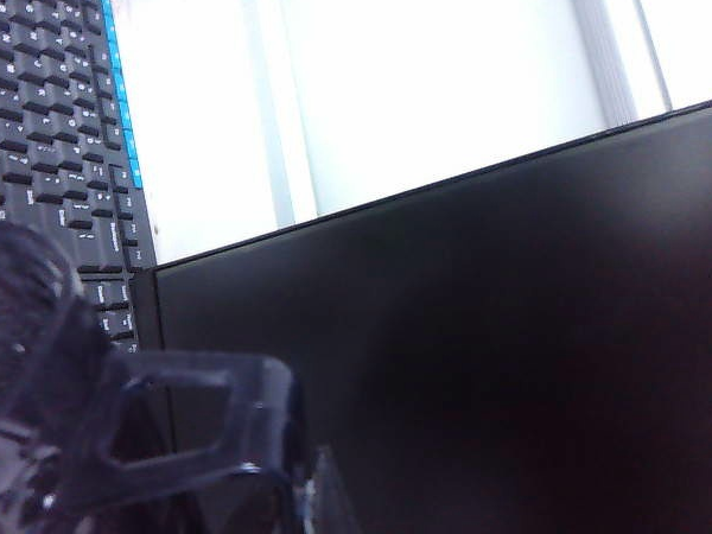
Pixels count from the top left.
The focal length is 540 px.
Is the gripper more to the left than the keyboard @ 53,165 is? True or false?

False

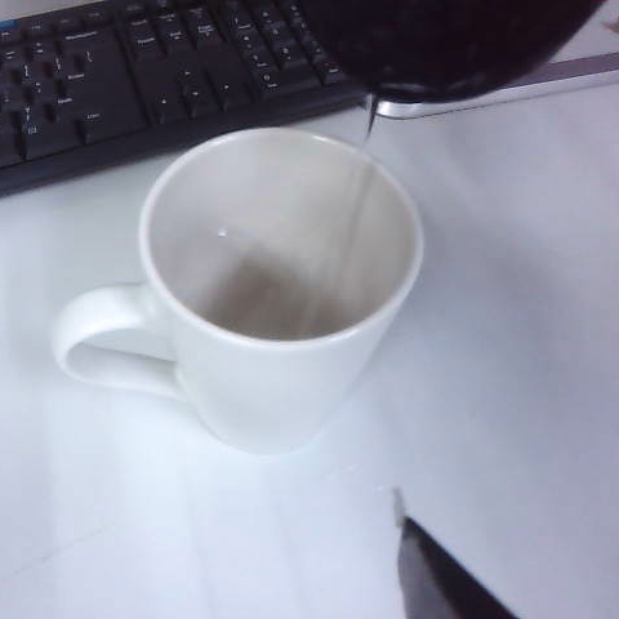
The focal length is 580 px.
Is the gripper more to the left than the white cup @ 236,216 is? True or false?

True

